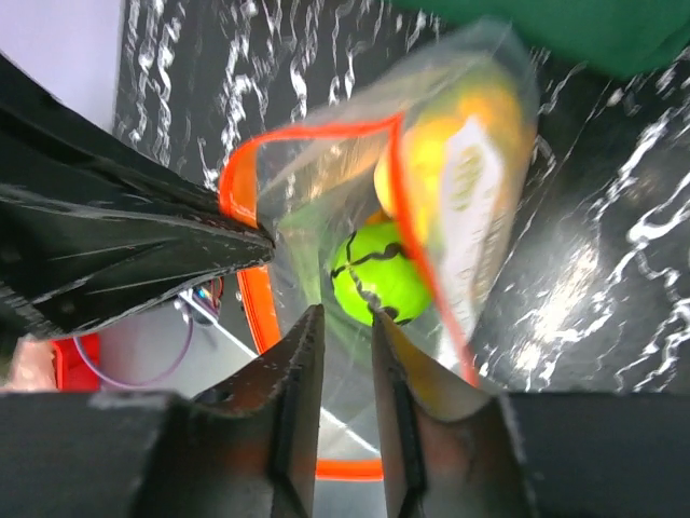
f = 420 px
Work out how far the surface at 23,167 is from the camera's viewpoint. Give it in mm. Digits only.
106

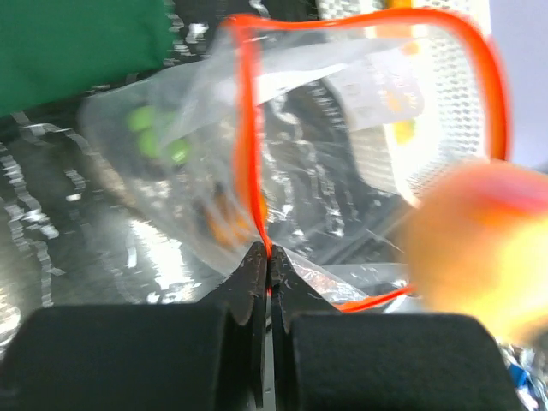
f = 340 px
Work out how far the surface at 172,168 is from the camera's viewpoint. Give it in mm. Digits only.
315

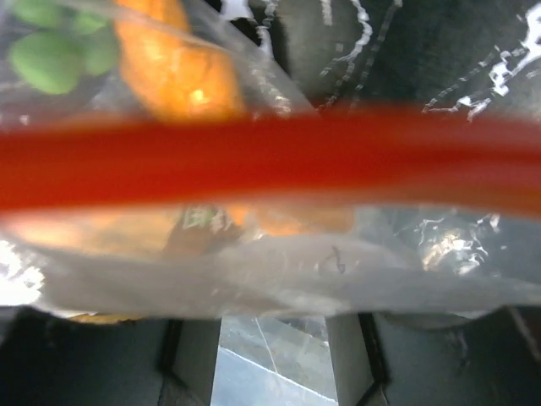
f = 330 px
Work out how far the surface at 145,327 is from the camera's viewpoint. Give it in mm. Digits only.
62

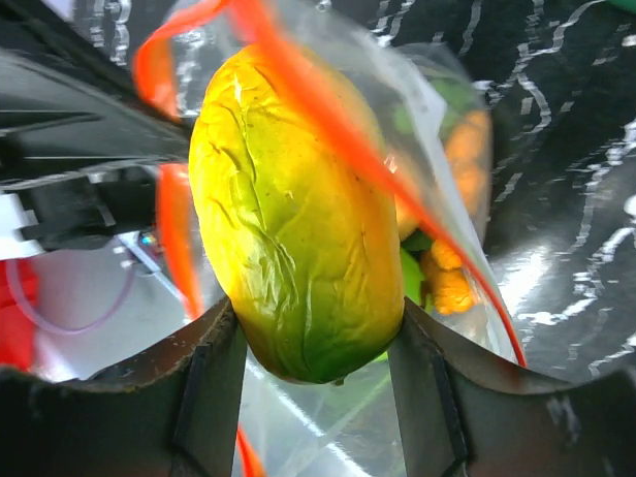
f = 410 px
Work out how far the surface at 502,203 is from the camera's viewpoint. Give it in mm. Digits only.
297

